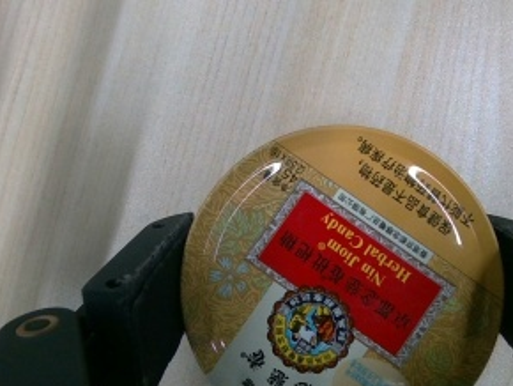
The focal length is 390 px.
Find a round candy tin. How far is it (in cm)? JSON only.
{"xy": [344, 284], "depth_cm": 8.4}
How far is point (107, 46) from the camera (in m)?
0.110
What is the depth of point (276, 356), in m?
0.083
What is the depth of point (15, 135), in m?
0.109
